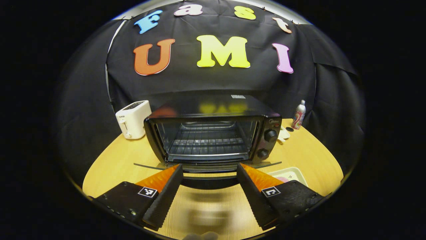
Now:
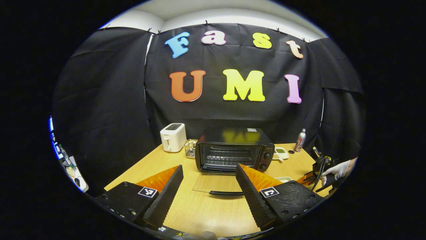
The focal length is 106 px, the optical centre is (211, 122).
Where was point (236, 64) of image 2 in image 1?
[214, 31]
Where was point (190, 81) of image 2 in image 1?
[157, 51]
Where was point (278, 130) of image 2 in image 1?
[268, 103]
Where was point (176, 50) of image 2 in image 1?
[145, 26]
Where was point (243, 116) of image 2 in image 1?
[224, 85]
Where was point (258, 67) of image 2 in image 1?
[240, 34]
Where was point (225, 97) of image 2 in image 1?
[199, 63]
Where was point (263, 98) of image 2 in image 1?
[247, 65]
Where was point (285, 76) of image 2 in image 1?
[273, 44]
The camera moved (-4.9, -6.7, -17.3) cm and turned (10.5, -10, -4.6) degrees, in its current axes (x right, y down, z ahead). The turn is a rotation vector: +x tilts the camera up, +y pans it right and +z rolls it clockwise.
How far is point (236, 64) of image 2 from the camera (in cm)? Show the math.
In image 1: (214, 31)
Lens distortion: too large to triangulate
Depth ≈ 69.3 cm
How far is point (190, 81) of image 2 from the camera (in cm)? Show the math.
In image 1: (157, 51)
Lens distortion: too large to triangulate
Depth ≈ 76.1 cm
